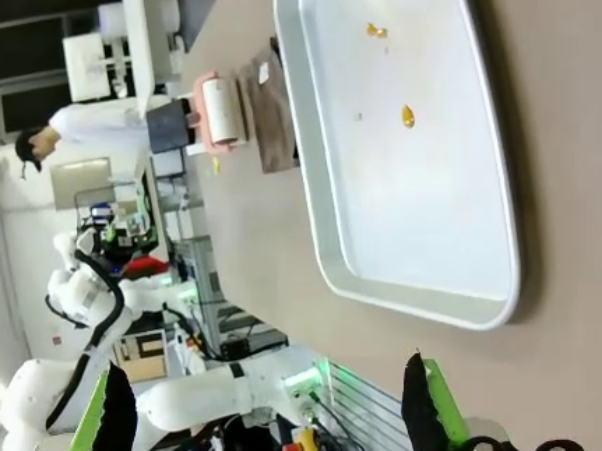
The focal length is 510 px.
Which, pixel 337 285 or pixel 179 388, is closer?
pixel 337 285

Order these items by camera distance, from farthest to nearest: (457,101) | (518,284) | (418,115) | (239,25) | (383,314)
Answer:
(239,25) > (383,314) > (418,115) > (457,101) > (518,284)

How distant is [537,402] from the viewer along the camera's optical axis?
31.9 centimetres

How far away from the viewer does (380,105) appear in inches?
17.42

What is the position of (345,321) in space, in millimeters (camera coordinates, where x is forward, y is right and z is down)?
(605, 55, 115)

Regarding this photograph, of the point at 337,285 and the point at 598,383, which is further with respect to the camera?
the point at 337,285

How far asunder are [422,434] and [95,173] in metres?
5.900

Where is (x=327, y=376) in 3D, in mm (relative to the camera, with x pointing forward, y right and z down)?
(1056, 60, 320)

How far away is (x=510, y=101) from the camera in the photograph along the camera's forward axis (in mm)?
298

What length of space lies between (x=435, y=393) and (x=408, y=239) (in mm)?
335

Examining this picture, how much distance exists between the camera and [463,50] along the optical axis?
0.327 meters

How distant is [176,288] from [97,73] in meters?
3.614

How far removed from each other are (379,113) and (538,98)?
0.608 ft

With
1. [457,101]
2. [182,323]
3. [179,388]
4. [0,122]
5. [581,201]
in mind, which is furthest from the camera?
[0,122]

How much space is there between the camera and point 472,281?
36.9 centimetres

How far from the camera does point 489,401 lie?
37.0 centimetres

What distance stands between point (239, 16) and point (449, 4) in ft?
1.615

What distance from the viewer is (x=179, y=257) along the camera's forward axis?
2736 mm

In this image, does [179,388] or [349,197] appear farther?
[179,388]

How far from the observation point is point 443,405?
0.111 m

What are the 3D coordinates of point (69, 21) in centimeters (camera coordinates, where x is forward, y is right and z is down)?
(525.5, -268.8, -242.7)

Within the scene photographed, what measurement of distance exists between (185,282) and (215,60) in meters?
1.801

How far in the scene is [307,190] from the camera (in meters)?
0.559
